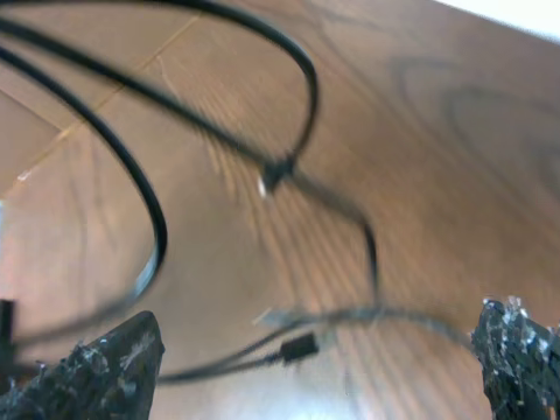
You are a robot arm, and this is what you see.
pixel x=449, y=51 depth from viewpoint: 40 centimeters.
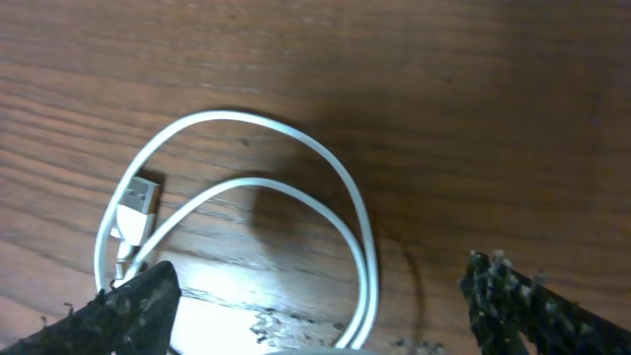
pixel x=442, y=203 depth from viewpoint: 12 centimeters.
